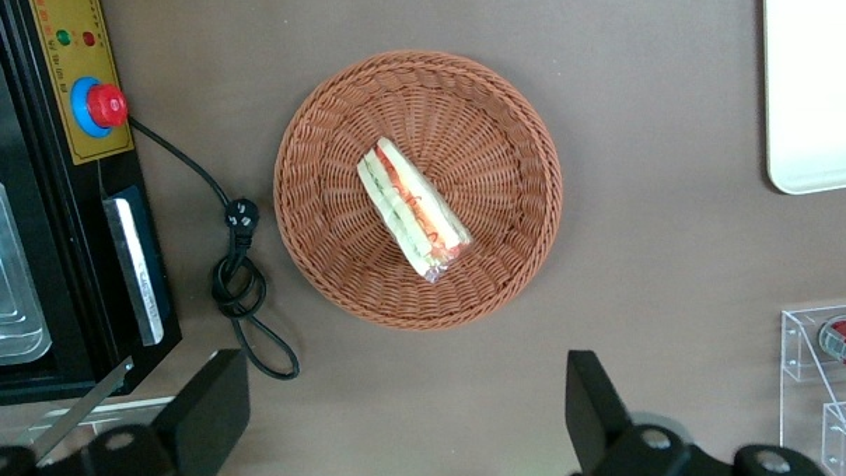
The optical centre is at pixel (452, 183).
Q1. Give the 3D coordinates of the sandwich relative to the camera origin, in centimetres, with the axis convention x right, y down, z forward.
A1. -3.7, 2.1, 51.6

